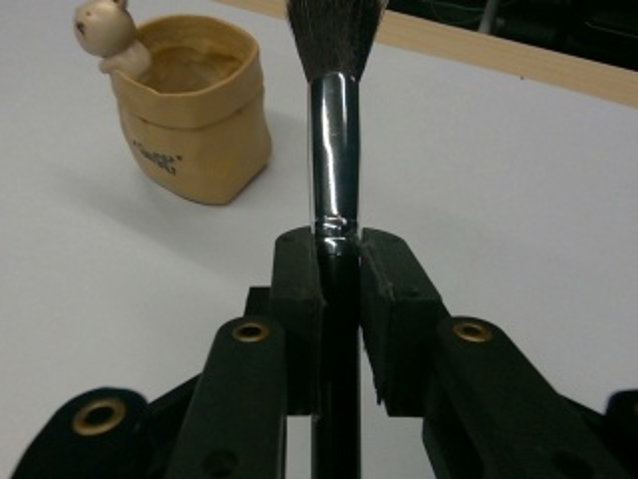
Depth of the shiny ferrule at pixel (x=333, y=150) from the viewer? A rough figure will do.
Somewhere near 87 millimeters.
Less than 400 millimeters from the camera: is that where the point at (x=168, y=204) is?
Yes.
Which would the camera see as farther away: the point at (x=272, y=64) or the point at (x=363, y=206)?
The point at (x=272, y=64), by depth.
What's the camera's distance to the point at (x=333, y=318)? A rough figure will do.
Estimated at 85 millimeters.
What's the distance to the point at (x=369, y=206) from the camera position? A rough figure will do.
Roughly 251 millimeters.
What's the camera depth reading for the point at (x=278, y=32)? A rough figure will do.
Close to 376 millimeters.
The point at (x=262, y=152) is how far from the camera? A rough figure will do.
About 248 millimeters from the camera.
